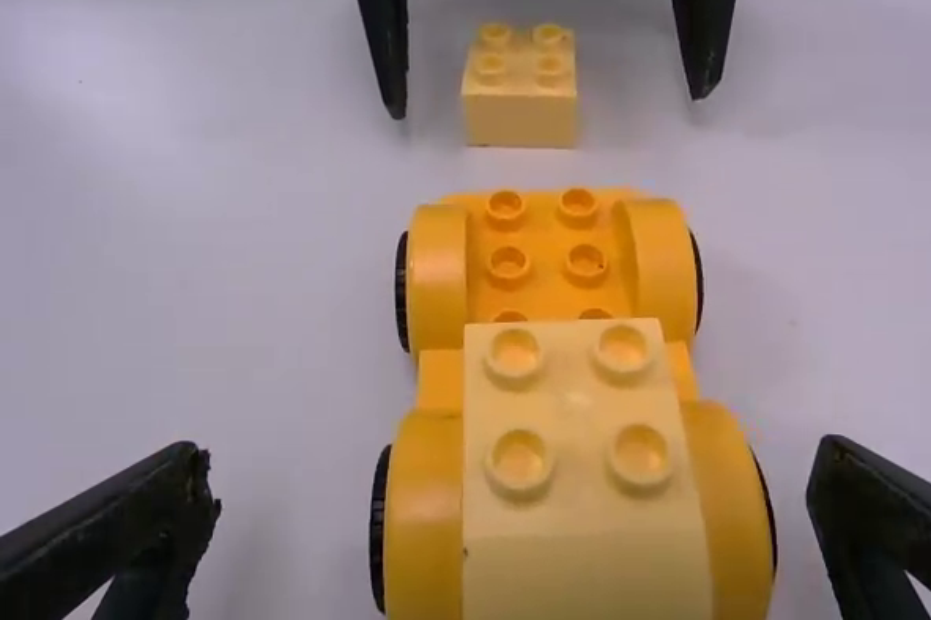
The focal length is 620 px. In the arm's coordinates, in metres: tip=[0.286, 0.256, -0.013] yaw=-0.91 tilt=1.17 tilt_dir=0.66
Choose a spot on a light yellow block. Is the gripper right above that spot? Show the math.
Light yellow block: at (583, 518)
Where the gripper would land: (510, 475)
Gap right in the picture ≈ 0.009 m
Gap up in the picture ≈ -0.010 m
Picture right, in the arm's axes = (cos(yaw), sin(yaw)) = (cos(-0.91), sin(-0.91)) = (0.614, -0.790)
Picture up, in the arm's axes = (-sin(yaw), cos(yaw)) = (0.790, 0.614)
Move = gap right * picture right + gap up * picture up = 0.009 * (0.614, -0.790) + (-0.010) * (0.790, 0.614) = (-0.002, -0.013) m
Target = tip + move = (0.286, 0.256) + (-0.002, -0.013) = (0.284, 0.243) m
Distance to move = sqrt((-0.002)^2 + (-0.013)^2) = 0.013 m
Lined up (within 0.02 m)? 0.013 < 0.02, so yes
